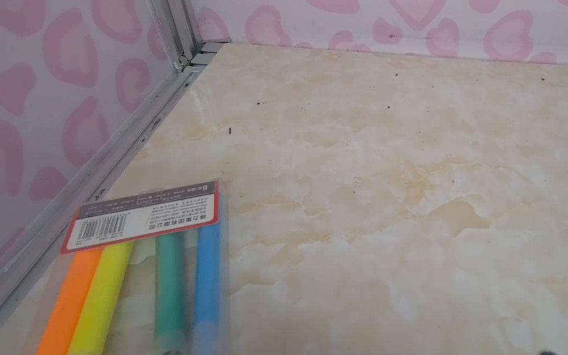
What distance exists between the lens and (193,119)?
0.35 m

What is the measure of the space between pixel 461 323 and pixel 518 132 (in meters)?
0.18

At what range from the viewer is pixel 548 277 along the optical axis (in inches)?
7.70

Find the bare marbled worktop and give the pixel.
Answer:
[467, 208]

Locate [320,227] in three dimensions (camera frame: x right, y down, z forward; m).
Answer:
(0.027, 0.033, 0.250)

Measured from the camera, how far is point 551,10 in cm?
34.5

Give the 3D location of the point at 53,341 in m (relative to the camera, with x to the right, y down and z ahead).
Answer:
(-0.112, 0.077, 0.210)

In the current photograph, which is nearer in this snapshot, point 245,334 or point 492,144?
point 245,334

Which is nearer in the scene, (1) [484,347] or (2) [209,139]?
(1) [484,347]

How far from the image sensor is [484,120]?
0.30 meters

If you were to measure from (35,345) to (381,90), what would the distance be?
1.014 feet

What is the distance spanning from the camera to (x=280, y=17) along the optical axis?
0.45 metres

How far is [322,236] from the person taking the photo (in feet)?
0.80

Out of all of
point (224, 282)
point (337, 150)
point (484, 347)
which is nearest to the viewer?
point (484, 347)

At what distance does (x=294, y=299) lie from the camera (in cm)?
21.8

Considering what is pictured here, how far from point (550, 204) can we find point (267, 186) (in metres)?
0.21

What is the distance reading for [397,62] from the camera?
386 mm

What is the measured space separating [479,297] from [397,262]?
0.05 meters
